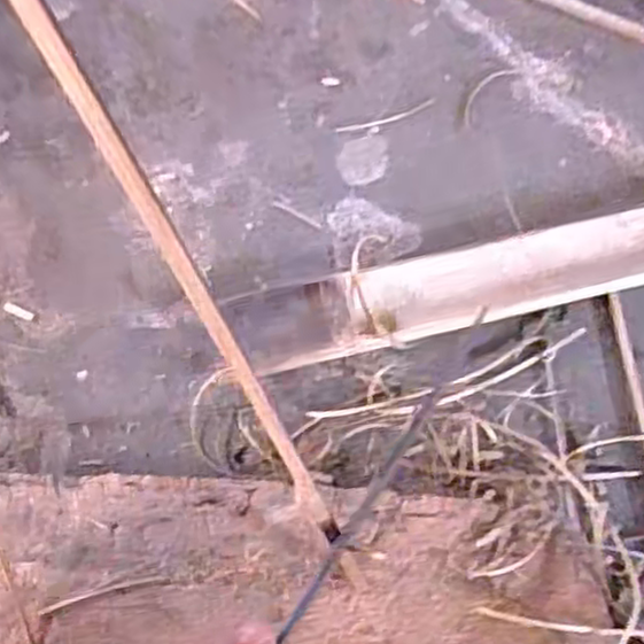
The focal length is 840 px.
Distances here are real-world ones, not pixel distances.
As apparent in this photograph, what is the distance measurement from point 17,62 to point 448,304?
0.385 meters

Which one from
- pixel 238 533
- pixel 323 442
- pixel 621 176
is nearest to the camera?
pixel 238 533

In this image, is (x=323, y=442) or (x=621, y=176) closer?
(x=323, y=442)

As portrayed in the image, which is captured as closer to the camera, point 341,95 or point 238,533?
point 238,533

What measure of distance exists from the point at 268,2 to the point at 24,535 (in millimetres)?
498

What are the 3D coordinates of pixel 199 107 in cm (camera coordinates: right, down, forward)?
(-10.0, -16.5, 70.2)

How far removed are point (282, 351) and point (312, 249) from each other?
90 millimetres

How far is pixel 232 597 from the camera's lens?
1.503 ft

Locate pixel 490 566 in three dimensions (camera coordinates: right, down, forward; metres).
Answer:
(0.098, 0.144, 0.489)

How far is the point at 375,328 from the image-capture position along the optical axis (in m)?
0.598

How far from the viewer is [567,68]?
73.2cm

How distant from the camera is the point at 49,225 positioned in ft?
2.083

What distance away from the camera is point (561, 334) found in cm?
60.9

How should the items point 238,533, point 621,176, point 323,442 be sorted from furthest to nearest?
1. point 621,176
2. point 323,442
3. point 238,533

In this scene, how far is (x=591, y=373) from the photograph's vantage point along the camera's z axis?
59.8 cm

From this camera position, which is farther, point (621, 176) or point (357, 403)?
point (621, 176)

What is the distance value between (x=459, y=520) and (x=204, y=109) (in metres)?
0.387

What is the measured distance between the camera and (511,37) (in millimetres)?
746

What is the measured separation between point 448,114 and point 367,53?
8.5 cm

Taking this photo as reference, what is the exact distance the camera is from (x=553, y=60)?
0.735m

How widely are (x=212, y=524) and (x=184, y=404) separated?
116mm

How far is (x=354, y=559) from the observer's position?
0.477m

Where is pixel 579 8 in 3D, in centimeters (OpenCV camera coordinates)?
(20.1, -24.2, 75.7)
